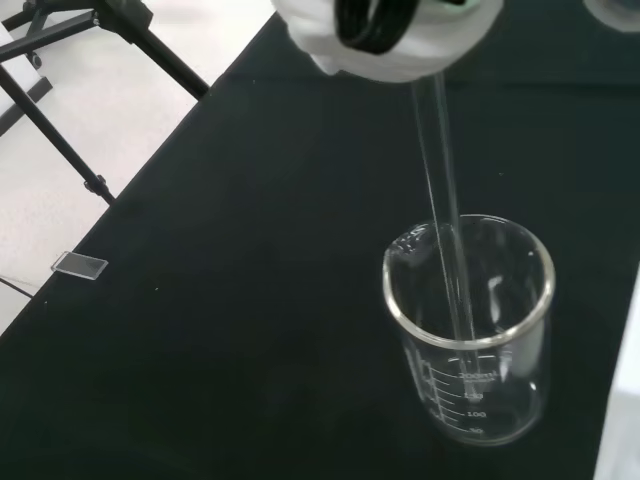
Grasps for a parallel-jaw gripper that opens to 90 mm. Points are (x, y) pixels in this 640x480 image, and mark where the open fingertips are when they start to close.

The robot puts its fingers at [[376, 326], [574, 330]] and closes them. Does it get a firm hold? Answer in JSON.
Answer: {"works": true}

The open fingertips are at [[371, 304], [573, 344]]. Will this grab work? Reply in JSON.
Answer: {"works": true}

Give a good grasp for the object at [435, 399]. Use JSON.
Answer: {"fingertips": [[371, 323], [579, 301]]}

